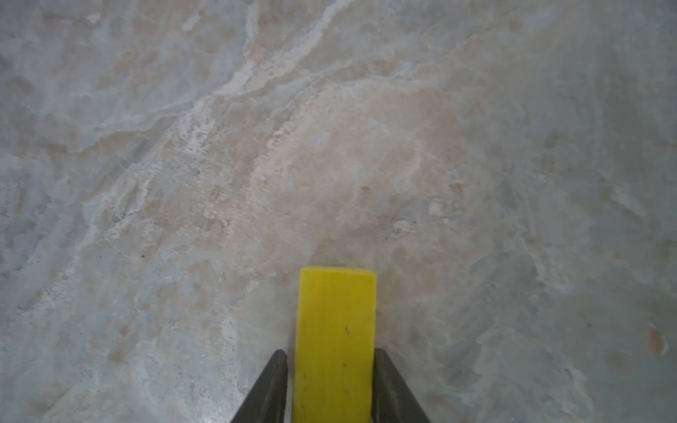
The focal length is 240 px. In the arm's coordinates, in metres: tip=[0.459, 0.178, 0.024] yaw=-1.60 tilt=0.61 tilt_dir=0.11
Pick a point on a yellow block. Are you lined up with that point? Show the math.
Yellow block: at (335, 311)
Where the gripper would land if it went straight down: (329, 359)
Gap right in the picture ≈ 0.003 m
Gap up in the picture ≈ 0.019 m
Picture right, in the arm's axes = (cos(yaw), sin(yaw)) = (cos(-1.60), sin(-1.60)) = (-0.029, -1.000)
Picture up, in the arm's axes = (-sin(yaw), cos(yaw)) = (1.000, -0.029)
Move = gap right × picture right + gap up × picture up = 0.003 × (-0.029, -1.000) + 0.019 × (1.000, -0.029) = (0.019, -0.004) m
Goal = tip + move = (0.459, 0.178) + (0.019, -0.004) = (0.478, 0.174) m
Distance to move = √(0.019² + (-0.004)²) = 0.019 m
Lined up (within 0.02 m)? 0.019 < 0.02, so yes
